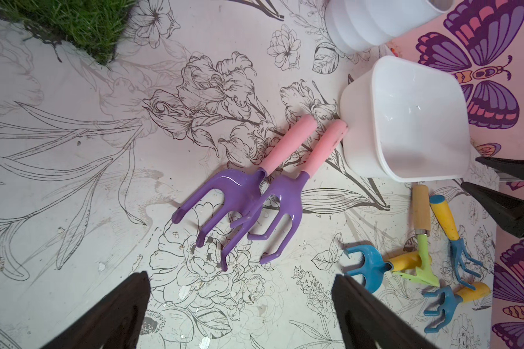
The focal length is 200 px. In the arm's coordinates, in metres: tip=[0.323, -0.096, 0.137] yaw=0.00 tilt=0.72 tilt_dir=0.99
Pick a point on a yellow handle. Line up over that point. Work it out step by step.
Yellow handle: at (403, 262)
Going straight down, the gripper lands at: (190, 237)
Gap right in the image ≈ 0.343 m
Gap up in the image ≈ -0.061 m
Image right, in the arm's axes = (cos(yaw), sin(yaw)) = (cos(0.00), sin(0.00)) = (1.000, 0.000)
Image up, in the arm's axes = (-sin(yaw), cos(yaw)) = (0.000, 1.000)
Move = gap right × image right + gap up × image up = 0.343 × (1.000, 0.000) + (-0.061) × (0.000, 1.000) = (0.343, -0.061) m
New position = tip + move = (0.323, -0.096) + (0.343, -0.061) = (0.666, -0.157) m
Length of the move = √(0.343² + (-0.061)²) = 0.348 m
Already lined up (within 0.02 m)? 0.348 ≥ 0.02, so no
